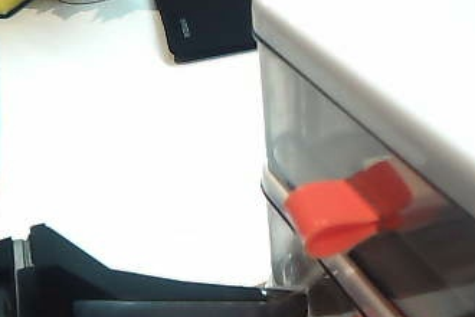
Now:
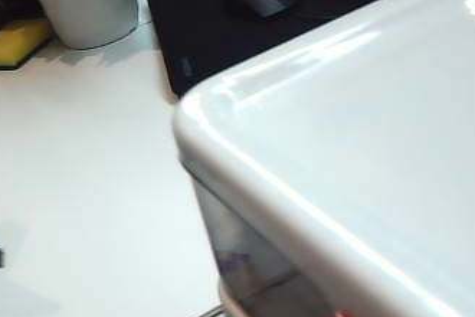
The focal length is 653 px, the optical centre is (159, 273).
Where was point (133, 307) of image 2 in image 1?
[128, 252]
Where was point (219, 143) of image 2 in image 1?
[319, 27]
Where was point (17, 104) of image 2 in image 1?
[9, 52]
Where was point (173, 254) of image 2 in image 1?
[169, 205]
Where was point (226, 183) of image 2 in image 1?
[327, 62]
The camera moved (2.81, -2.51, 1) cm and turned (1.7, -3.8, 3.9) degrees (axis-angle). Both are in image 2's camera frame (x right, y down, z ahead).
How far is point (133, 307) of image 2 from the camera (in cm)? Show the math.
Same point in image 1: (128, 252)
Lens distortion: small
With the camera's turn undone = (128, 252) rotated by (-1.7, 3.8, -3.9) degrees = (171, 272)
Parallax in x = 171 - 133 = 38 px
Pixels from centre = 171 - 159 = 12 px
Depth = (focal length * move right - pixels from centre * move ahead) / parallax = (653 * 2.81 - 12 * 1) / 38 = (1834.93 - 12) / 38 = 1822.93 / 38 = 48.0 cm
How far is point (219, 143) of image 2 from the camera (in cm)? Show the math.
Same point in image 1: (319, 27)
Lens distortion: small
With the camera's turn undone = (319, 27) rotated by (-1.7, 3.8, -3.9) degrees = (347, 33)
Parallax in x = 347 - 219 = 128 px
Pixels from centre = 347 - 159 = 188 px
Depth = (focal length * move right - pixels from centre * move ahead) / parallax = (653 * 2.81 - 188 * 1) / 128 = (1834.93 - 188) / 128 = 1646.93 / 128 = 12.9 cm
